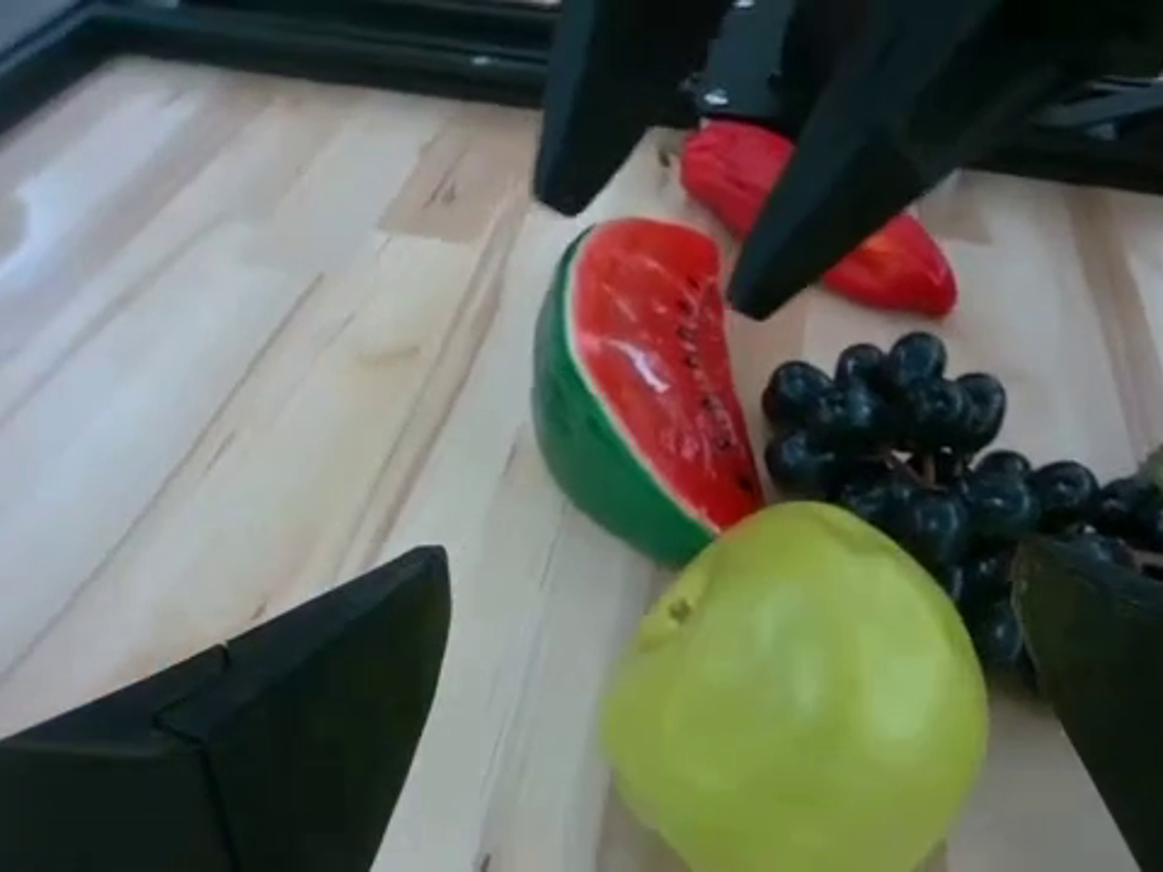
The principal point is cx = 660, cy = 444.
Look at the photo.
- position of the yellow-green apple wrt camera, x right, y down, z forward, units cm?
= (2.3, 4.1, 13.1)
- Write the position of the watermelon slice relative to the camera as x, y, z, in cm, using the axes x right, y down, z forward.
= (-0.7, -1.7, 22.3)
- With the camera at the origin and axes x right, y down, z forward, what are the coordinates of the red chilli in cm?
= (8.3, -6.5, 28.4)
